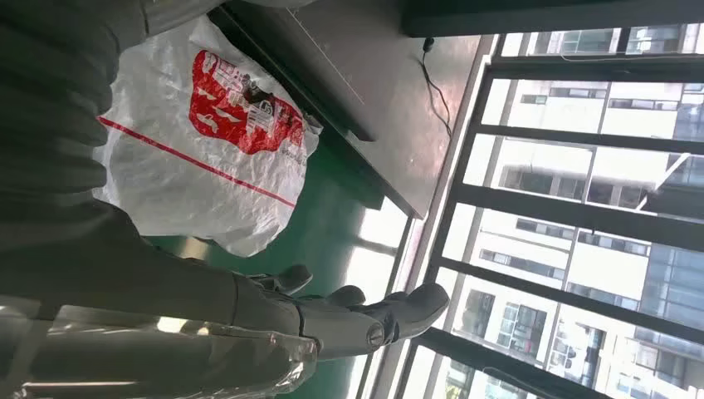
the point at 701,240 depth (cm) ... 189
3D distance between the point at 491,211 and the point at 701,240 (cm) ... 106
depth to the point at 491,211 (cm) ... 237
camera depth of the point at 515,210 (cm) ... 231
